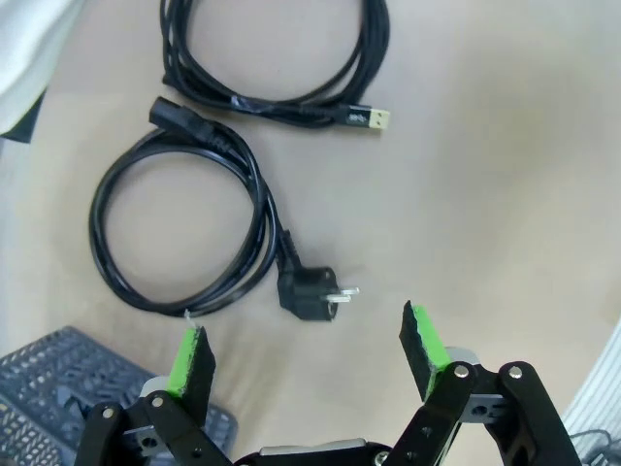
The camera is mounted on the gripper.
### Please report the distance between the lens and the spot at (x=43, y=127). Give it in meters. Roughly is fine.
0.25 m.

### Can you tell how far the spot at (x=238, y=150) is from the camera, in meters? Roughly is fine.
0.23 m.

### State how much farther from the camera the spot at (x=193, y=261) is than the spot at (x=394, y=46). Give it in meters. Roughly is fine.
0.04 m.

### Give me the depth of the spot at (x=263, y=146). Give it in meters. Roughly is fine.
0.24 m.

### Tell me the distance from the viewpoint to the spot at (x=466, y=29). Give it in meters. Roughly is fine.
0.22 m.

